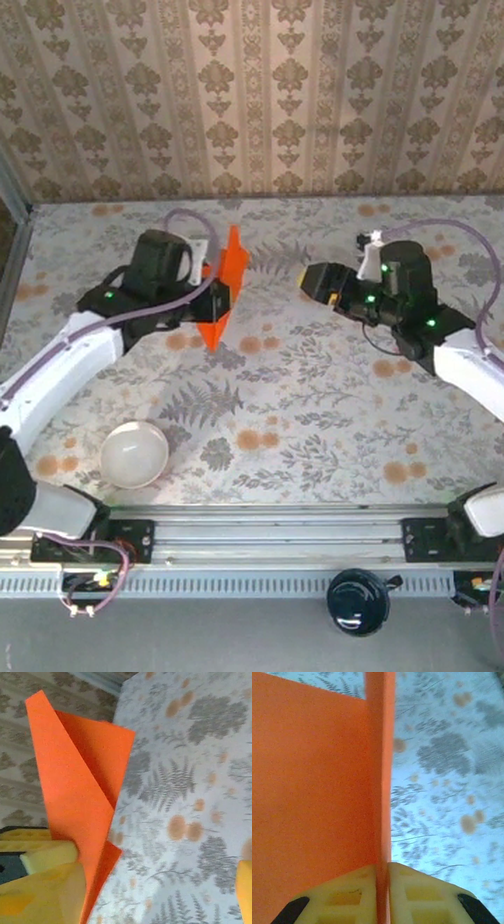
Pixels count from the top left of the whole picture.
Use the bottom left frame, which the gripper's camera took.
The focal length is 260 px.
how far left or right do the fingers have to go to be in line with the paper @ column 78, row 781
2.3 inches left.
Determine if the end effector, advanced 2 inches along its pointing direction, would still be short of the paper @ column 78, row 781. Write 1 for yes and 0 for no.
1
